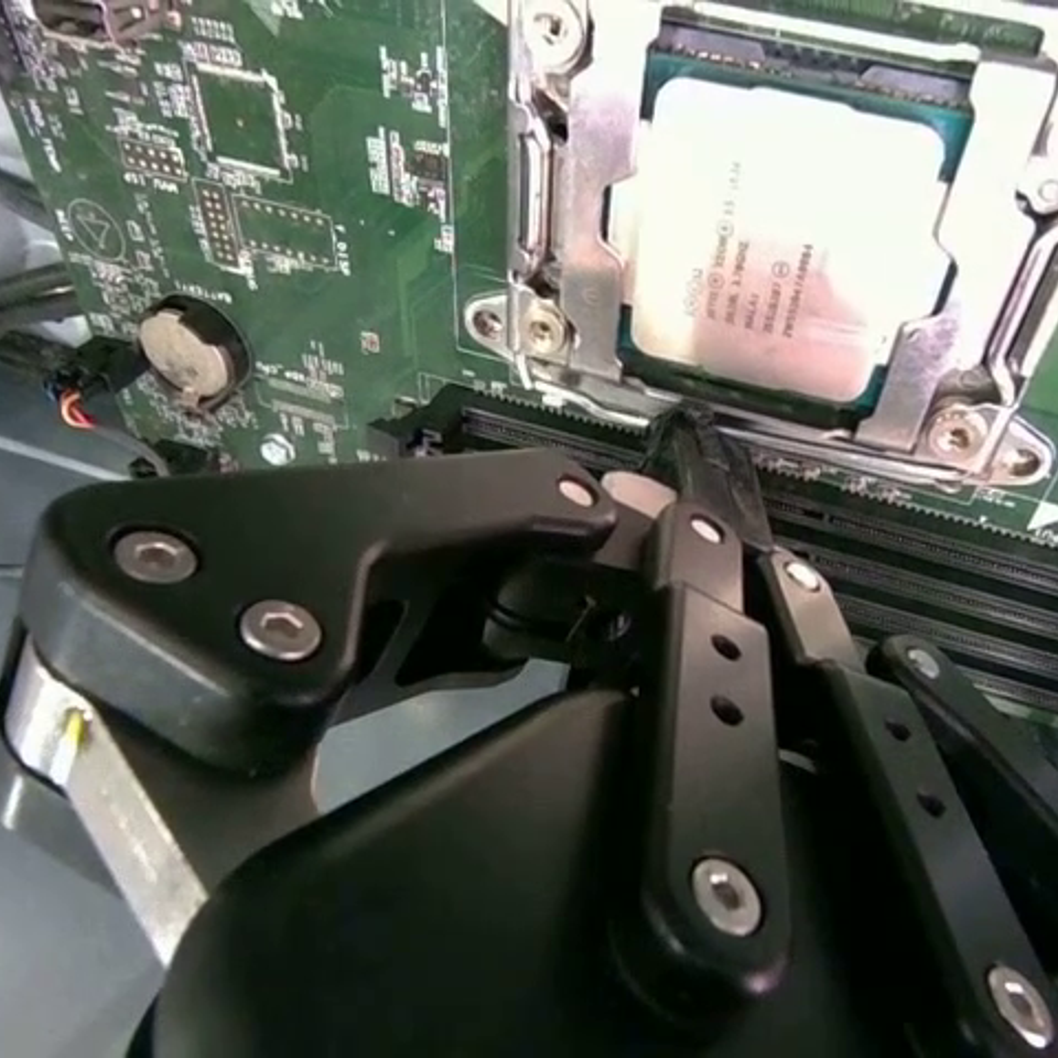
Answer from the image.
**Question:** What is the true 3D distance from the motherboard at pixel <311, 199> to the cpu at pixel <783, 232>? Roughly is fine.
**Answer:** ~9 cm

**Question:** Let's figure out how wide the cpu at pixel <783, 232> is. Roughly is fine.
**Answer:** ~5 cm

**Question:** The cpu at pixel <783, 232> vs the motherboard at pixel <311, 199>, which is nearer the lens?
**Answer:** the cpu

**Question:** Tell me the distance between the camera and the socket at pixel <576, 265>. Roughly is fine.
**Answer:** ~14 cm

